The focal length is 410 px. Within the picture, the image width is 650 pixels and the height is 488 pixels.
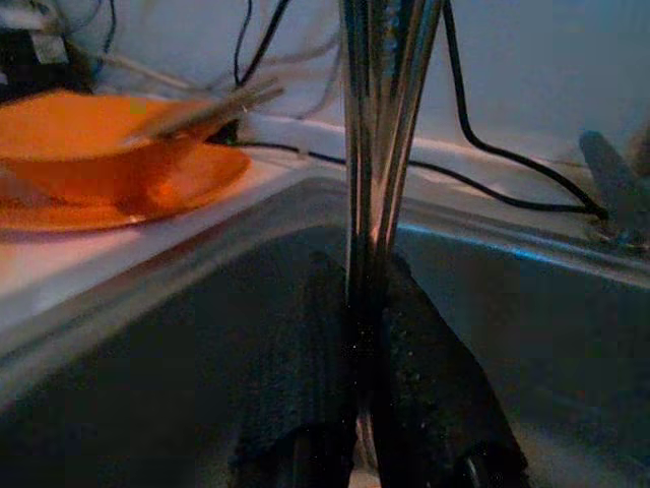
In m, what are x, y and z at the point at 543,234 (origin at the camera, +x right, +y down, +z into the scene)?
(0.160, -0.004, 0.296)

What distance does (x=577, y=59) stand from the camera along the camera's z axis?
0.293 metres

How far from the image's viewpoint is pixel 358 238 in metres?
0.077

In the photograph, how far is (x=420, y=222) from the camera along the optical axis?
1.018 ft

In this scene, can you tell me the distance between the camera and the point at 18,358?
172 mm

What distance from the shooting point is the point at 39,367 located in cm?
17.3

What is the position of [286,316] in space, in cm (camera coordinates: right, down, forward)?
(-0.7, 1.3, 7.2)

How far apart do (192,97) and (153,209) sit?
221 mm

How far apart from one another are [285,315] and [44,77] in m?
0.604

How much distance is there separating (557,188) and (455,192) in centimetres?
7.7

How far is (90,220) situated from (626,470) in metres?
0.413

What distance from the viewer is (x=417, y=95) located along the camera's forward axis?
74 millimetres

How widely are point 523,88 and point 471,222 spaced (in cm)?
11.2

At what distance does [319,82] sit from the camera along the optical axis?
394 mm

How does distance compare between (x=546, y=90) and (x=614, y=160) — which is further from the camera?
(x=546, y=90)

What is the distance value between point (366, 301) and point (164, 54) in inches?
19.28

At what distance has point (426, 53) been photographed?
0.071 metres

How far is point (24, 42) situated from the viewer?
0.496 metres

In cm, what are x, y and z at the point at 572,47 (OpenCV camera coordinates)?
(17.8, -13.8, 29.1)

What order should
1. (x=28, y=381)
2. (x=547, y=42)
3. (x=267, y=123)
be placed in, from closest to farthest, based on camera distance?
1. (x=28, y=381)
2. (x=547, y=42)
3. (x=267, y=123)

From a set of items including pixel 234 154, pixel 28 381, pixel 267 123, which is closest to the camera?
pixel 28 381

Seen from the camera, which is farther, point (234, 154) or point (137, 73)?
point (137, 73)

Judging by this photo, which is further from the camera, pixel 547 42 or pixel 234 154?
pixel 234 154
